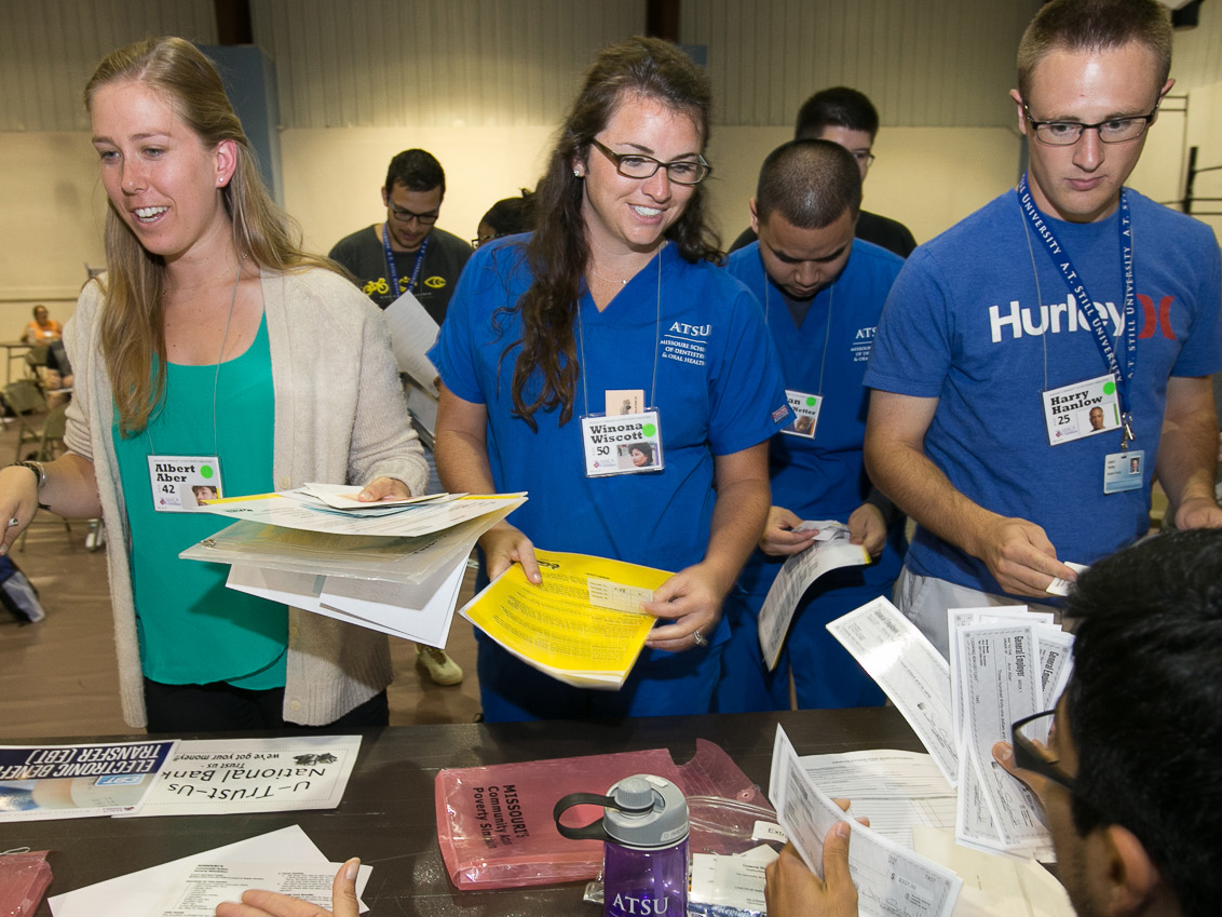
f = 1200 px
the pink plastic folder located at (527, 798) estimated length (meters) = 0.34
camera range to the lanyard with white text located at (1089, 305) (meters) = 1.61
lens-to-purple water bottle located at (640, 886) distance (meters) = 0.97
the man wearing black glasses located at (1051, 336) depth from viewpoint (meters) = 1.61
